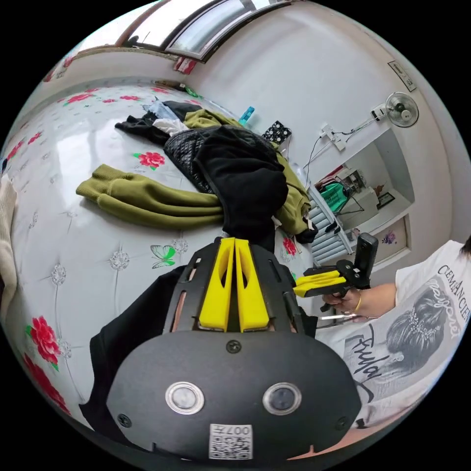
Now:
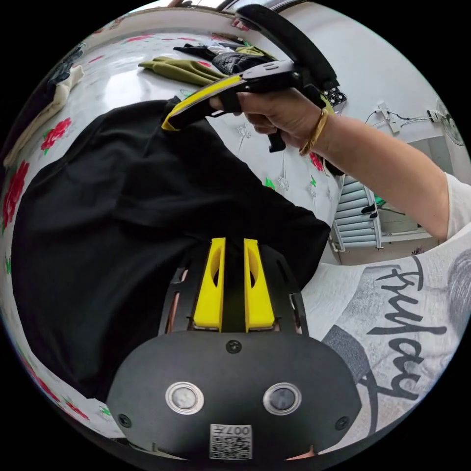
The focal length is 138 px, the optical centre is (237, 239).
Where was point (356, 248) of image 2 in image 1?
[330, 261]
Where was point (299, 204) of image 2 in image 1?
hidden
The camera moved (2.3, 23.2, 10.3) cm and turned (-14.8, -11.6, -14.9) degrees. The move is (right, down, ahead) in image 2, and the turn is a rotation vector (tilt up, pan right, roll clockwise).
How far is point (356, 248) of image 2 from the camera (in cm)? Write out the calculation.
In image 1: (330, 261)
Lens distortion: too large to triangulate
Depth by eye ≈ 204.4 cm
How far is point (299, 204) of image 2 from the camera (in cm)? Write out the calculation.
In image 1: hidden, so can't triangulate
Depth by eye ≈ 32.8 cm
